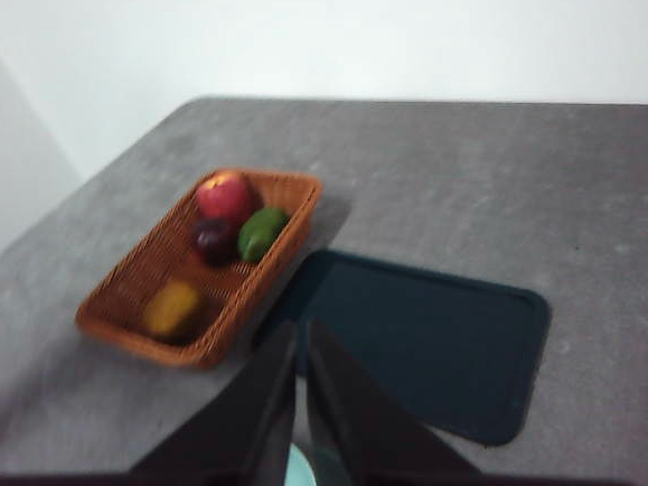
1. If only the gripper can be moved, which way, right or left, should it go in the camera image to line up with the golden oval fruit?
left
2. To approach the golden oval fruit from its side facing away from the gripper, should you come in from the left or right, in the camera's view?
left
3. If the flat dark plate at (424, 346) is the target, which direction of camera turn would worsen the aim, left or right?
left
